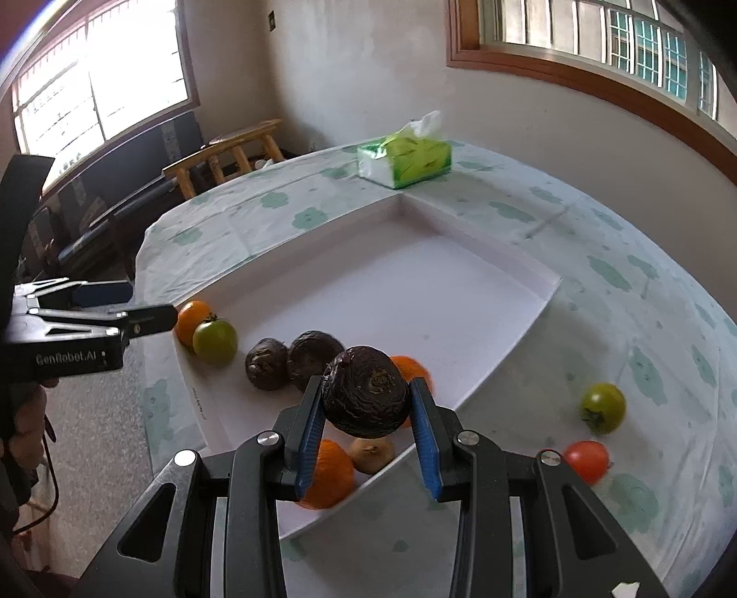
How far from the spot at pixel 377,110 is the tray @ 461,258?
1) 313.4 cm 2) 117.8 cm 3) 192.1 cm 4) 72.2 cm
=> 2
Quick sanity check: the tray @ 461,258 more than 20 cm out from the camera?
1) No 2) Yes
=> 2
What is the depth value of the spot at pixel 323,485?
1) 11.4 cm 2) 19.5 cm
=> 1
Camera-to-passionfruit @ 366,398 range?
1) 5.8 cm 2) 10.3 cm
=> 2
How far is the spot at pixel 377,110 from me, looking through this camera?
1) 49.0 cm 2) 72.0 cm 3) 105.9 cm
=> 3
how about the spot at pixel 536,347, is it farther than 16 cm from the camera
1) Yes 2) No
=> 1
